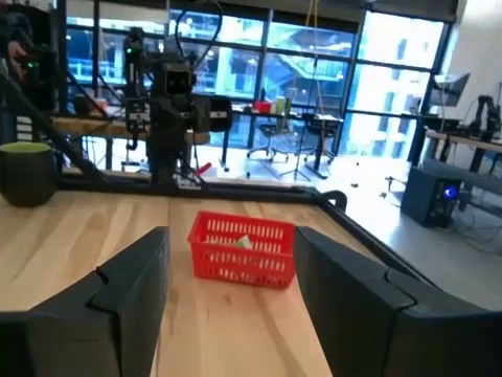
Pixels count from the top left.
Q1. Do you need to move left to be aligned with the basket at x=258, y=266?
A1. No

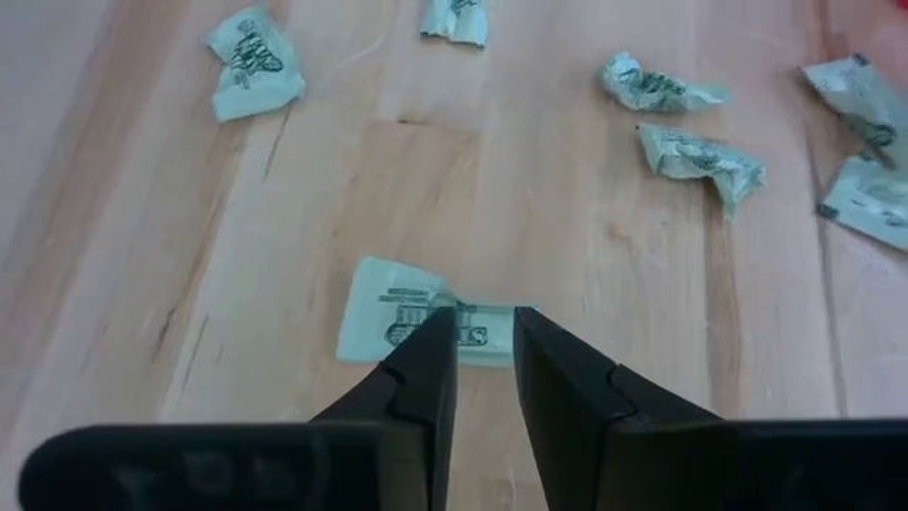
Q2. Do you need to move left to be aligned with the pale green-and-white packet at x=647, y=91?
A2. No

